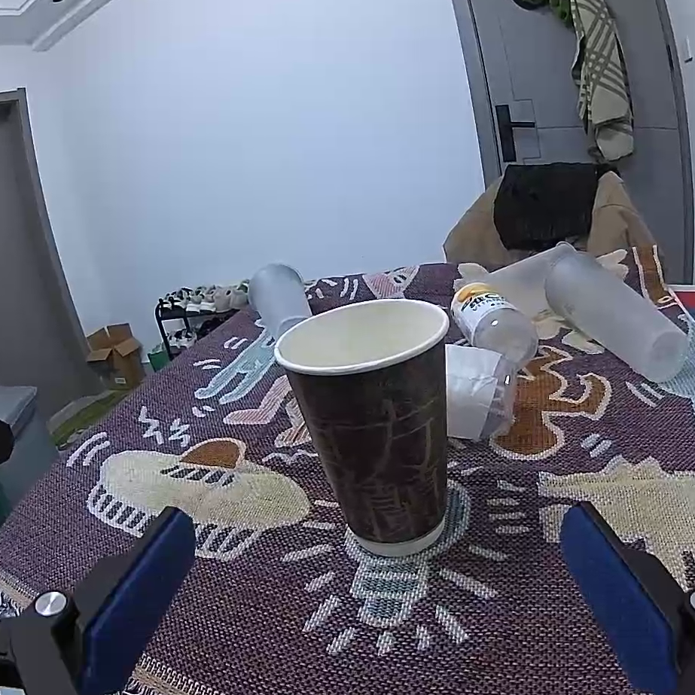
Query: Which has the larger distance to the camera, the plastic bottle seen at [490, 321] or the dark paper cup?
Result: I'd go with the plastic bottle.
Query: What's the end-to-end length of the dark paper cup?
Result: I'd guess 5.6 in.
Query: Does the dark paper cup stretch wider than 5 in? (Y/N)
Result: N.
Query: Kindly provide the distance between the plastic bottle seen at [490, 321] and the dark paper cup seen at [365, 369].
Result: I'd say 10.4 in.
